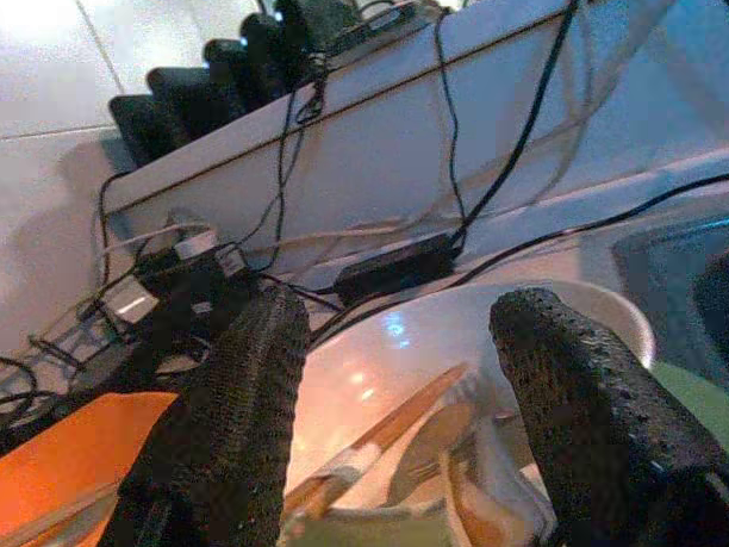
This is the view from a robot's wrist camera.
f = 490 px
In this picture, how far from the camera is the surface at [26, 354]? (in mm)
Approx. 553 mm.

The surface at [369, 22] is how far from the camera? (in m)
Approx. 0.419 m.

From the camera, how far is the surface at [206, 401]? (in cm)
Approx. 6.8 cm.

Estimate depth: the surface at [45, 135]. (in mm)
Approx. 648 mm.

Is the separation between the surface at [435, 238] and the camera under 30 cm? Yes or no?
No.

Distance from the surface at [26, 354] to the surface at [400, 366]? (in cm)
Approx. 51.1 cm.

